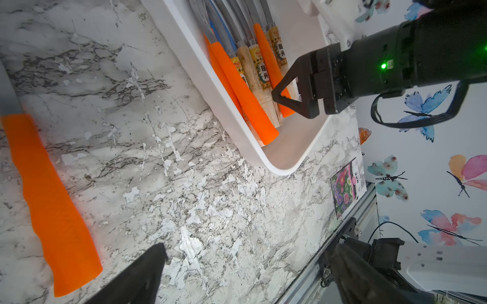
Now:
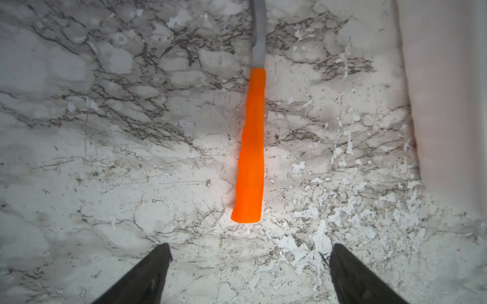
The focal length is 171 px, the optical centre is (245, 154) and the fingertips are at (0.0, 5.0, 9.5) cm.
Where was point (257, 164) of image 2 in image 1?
[65, 219]
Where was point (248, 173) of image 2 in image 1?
[56, 235]
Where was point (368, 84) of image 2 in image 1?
[169, 99]
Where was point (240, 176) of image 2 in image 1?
[46, 244]
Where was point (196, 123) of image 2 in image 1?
out of view
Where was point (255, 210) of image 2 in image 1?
[87, 266]
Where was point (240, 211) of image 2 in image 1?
[64, 280]
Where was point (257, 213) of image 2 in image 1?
[94, 268]
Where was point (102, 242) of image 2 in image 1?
out of view
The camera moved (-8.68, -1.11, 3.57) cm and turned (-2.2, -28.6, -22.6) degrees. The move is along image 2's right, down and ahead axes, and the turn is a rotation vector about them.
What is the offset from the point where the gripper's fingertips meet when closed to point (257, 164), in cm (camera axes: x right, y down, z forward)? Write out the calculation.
In image 1: (65, 219)
Lens distortion: small
Corrected for the turn = (65, 219) rotated by (2.2, 28.6, 22.6) degrees = (183, 156)
Disparity in x = 183 - 257 = -74 px
Pixels from centre = 183 - 245 = -62 px
Depth = (focal length * move right - pixels from centre * move ahead) / disparity = (171 * (-8.68) - (-62) * 3.57) / (-74) = (-1484.28 - (-221.34)) / (-74) = -1262.94 / (-74) = 17.1 cm
Right of the camera = (x - centre x) * depth / focal length = (257 - 245) * 17.1 / 171 = 1.2 cm
Down from the camera = (y - centre y) * depth / focal length = (164 - 154) * 17.1 / 171 = 1.0 cm
Offset = (right, down, depth) - fingertips = (1.2, 1.0, 17.1) - (0.0, 5.0, 9.5) = (1.2, -4.0, 7.6) cm
Between the fingers? no
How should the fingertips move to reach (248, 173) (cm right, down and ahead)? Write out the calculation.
In image 1: (56, 235)
Lens distortion: small
Corrected for the turn = (56, 235) rotated by (2.2, 28.6, 22.6) degrees = (176, 163)
Disparity in x = 176 - 248 = -72 px
Pixels from centre = 176 - 245 = -69 px
Depth = (focal length * move right - pixels from centre * move ahead) / disparity = (171 * (-8.68) - (-69) * 3.57) / (-72) = (-1484.28 - (-246.33)) / (-72) = -1237.95 / (-72) = 17.2 cm
Right of the camera = (x - centre x) * depth / focal length = (248 - 245) * 17.2 / 171 = 0.3 cm
Down from the camera = (y - centre y) * depth / focal length = (173 - 154) * 17.2 / 171 = 1.9 cm
Offset = (right, down, depth) - fingertips = (0.3, 1.9, 17.2) - (0.0, 5.0, 9.5) = (0.3, -3.1, 7.7) cm
Between the fingers? no
